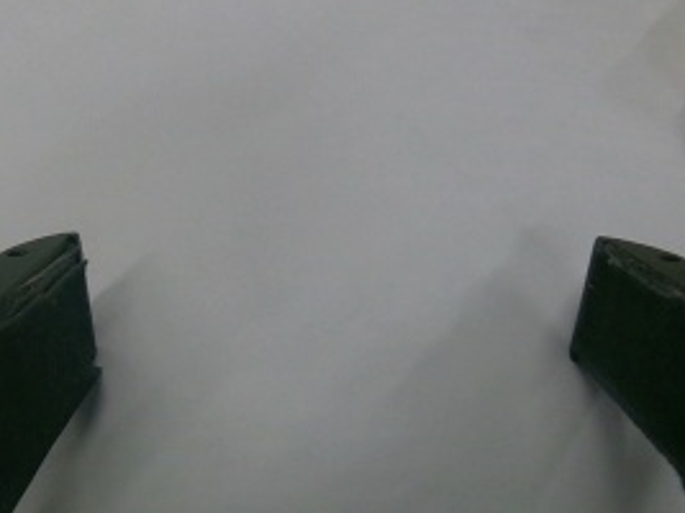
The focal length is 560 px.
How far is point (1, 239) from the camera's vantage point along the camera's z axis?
4.59 inches

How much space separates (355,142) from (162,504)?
0.301ft

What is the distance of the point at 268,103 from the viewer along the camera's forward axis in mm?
142

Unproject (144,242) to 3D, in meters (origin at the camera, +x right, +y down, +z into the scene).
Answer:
(-0.044, -0.003, 0.120)

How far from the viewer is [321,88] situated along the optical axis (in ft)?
0.48

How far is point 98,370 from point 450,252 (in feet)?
0.26

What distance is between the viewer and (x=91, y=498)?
0.312ft

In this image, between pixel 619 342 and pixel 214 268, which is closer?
pixel 619 342

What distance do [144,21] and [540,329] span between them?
12.8 centimetres

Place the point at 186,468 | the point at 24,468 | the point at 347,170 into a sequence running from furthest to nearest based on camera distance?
the point at 347,170, the point at 186,468, the point at 24,468

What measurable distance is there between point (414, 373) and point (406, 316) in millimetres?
12

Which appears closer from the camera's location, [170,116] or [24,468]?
[24,468]

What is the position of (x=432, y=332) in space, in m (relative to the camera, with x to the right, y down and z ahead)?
(0.019, 0.016, 0.118)

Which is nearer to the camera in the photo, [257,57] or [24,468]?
[24,468]

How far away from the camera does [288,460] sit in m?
0.10

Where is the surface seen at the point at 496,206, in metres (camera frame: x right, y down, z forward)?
(0.036, -0.012, 0.135)

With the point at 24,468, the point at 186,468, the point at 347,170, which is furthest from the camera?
the point at 347,170

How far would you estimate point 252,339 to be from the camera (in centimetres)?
11.3

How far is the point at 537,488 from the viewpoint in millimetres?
106

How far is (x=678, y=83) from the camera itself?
6.32 inches

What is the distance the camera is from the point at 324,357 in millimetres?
113

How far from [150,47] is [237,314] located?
0.08 metres

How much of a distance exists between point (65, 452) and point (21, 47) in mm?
108
